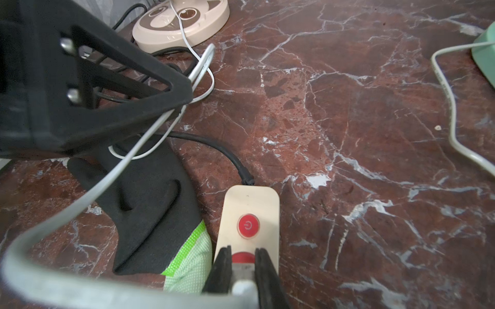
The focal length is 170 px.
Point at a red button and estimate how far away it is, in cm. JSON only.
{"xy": [248, 224], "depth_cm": 13.3}
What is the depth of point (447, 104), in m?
0.183
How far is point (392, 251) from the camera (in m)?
0.133
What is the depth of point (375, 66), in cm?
22.8
